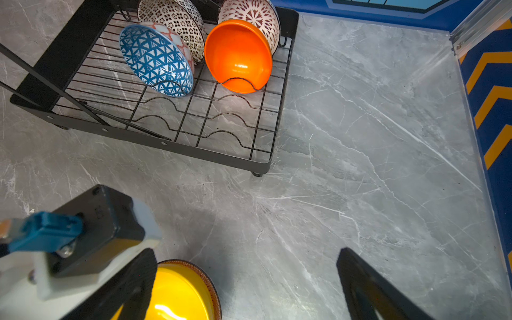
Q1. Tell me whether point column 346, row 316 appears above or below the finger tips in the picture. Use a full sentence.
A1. In the picture, point column 346, row 316 is below the finger tips.

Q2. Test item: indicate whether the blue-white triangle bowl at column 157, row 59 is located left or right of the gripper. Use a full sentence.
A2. To line up with the blue-white triangle bowl at column 157, row 59, the gripper must shift left.

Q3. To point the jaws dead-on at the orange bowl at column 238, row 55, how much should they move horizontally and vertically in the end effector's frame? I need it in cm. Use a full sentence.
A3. In the wrist camera view, aligning the jaws with the orange bowl at column 238, row 55 takes a move of 2.5 cm left and 9.5 cm up.

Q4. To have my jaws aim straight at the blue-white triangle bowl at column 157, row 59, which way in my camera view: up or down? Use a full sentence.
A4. For pointing at the blue-white triangle bowl at column 157, row 59, the required shift in the wrist image is up.

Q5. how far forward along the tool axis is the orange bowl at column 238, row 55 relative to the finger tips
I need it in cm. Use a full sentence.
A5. Ignoring sideways offset, the orange bowl at column 238, row 55 is ahead of the fingertips along the gripper's pointing direction by 30.1 cm.

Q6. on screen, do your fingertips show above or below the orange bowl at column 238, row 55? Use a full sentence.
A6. In the photo, the fingertips are below the orange bowl at column 238, row 55.

